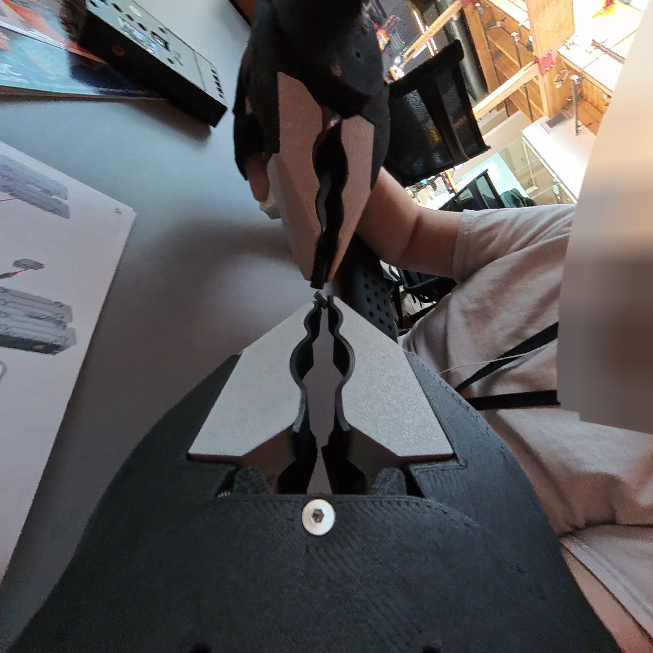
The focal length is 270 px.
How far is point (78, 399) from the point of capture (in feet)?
0.40

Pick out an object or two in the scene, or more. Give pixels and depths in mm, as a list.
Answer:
- grey table (183, 254): 192 mm

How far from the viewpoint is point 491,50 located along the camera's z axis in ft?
16.11

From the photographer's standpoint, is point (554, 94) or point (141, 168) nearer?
point (141, 168)

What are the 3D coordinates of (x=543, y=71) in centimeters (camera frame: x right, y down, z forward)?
(358.3, -419.4, 451.4)

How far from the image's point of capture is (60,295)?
0.13 meters

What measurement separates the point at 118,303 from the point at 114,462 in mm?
80

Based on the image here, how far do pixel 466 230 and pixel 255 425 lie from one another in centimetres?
41.5

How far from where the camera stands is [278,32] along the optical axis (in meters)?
0.14

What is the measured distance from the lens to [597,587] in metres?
0.22

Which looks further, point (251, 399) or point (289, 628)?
point (251, 399)

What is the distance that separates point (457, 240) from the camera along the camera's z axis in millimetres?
393

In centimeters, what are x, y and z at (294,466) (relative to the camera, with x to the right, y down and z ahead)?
(-2.3, 9.7, 19.1)

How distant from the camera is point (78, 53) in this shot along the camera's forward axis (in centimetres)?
18.8

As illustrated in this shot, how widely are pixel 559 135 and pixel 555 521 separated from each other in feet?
22.80

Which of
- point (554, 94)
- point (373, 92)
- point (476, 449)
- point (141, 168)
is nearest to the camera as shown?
point (476, 449)

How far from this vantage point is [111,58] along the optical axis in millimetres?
202

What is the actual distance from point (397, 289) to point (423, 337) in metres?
1.70
